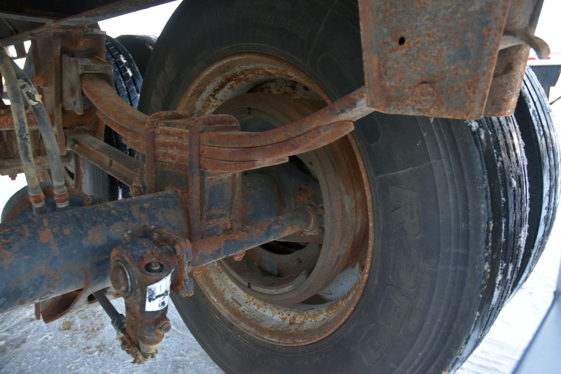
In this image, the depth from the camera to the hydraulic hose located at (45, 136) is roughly 1133 mm.
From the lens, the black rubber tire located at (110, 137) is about 1858 mm away.
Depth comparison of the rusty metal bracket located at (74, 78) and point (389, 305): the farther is the rusty metal bracket located at (74, 78).
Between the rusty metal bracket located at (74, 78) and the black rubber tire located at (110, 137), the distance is 511 mm.
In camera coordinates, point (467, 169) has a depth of 963 mm.
